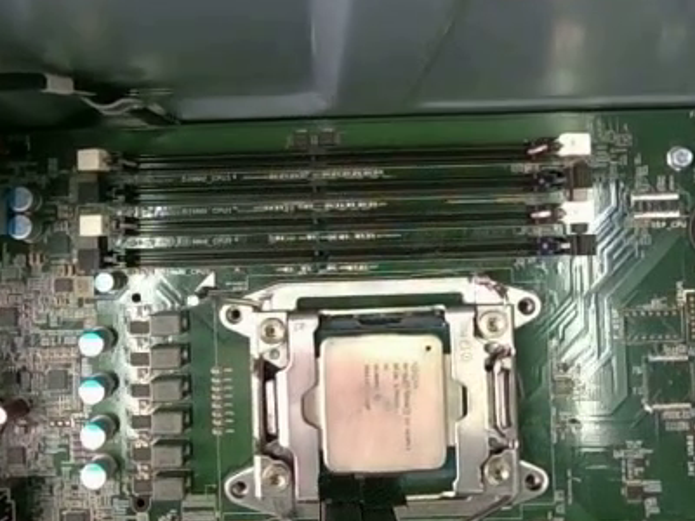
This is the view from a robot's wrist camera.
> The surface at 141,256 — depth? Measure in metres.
Roughly 0.22m.
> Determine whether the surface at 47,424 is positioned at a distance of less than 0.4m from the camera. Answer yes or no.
Yes.
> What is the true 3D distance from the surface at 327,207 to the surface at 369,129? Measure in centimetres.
Roughly 3cm.
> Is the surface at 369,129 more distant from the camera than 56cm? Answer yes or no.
No.
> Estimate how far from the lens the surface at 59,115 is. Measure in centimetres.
Roughly 21cm.
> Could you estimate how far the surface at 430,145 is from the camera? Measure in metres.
Roughly 0.22m.
